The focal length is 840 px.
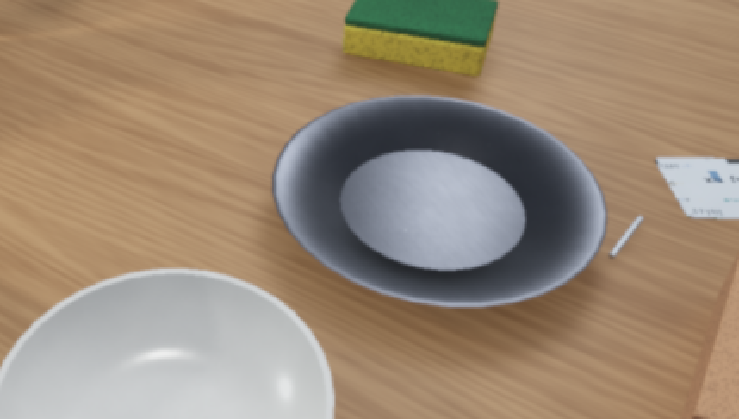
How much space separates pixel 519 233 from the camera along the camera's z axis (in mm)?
473

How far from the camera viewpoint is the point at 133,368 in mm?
379

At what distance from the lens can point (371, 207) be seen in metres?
0.48

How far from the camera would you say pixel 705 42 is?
25.85 inches

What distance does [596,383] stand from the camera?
15.99 inches

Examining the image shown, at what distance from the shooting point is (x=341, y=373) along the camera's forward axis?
1.295 feet

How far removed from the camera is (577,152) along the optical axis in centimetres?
54.0

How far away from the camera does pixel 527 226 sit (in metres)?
0.48

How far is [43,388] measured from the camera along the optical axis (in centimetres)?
35.3
